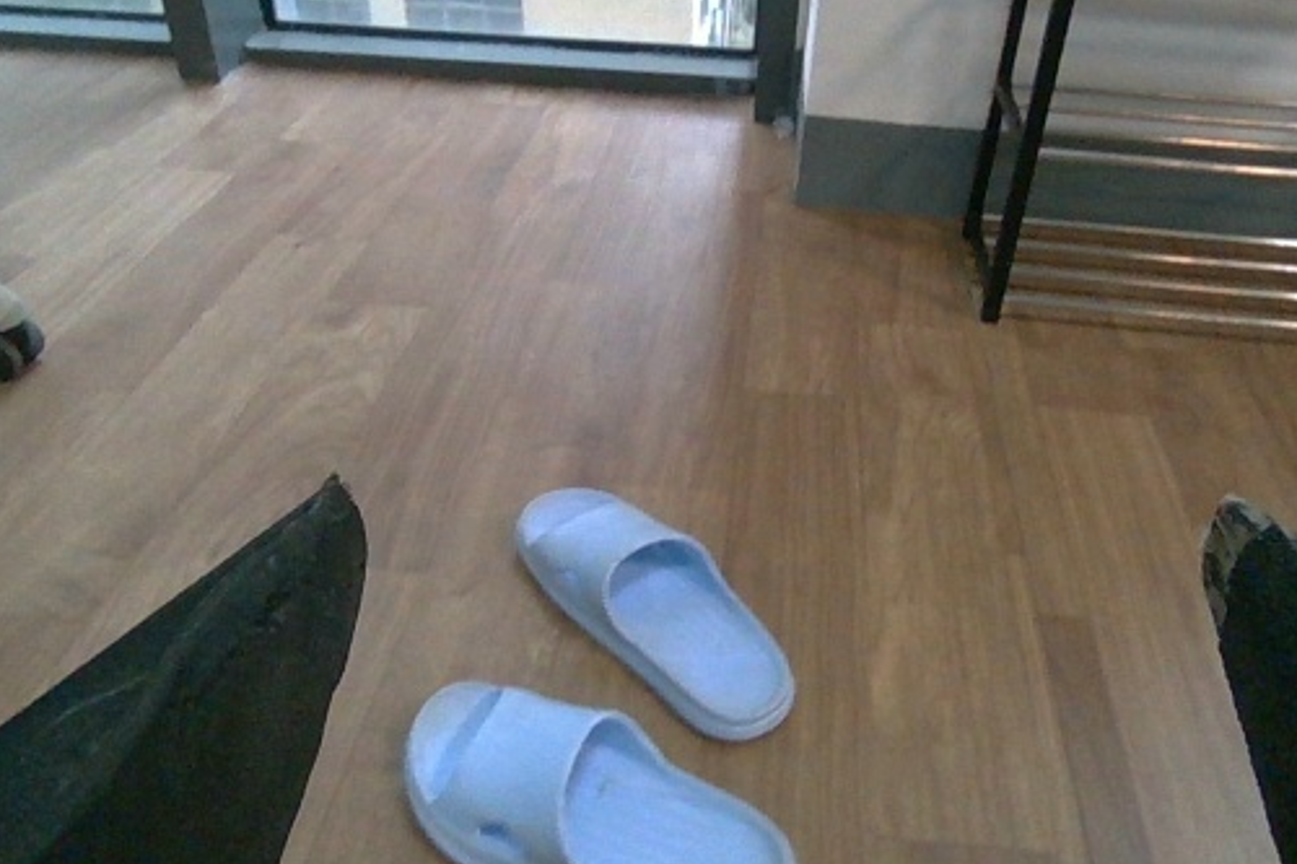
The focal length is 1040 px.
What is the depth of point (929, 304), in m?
1.072
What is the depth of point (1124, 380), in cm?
96.2
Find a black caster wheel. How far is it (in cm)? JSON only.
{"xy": [1, 354], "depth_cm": 92.9}
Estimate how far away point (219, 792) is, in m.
0.075
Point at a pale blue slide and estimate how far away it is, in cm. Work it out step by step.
Position in the image: (543, 795)
Endpoints: (404, 764), (794, 861)
Apparent size = sqrt((794 - 404)^2 + (861 - 764)^2) = 402 px
Physical size: about 22.3 cm
Distance from the camera = focal length * physical size / apparent size = 1040 * 22.3 / 402 = 57.7 cm
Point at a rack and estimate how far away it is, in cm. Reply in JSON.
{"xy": [1251, 284], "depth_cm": 111.5}
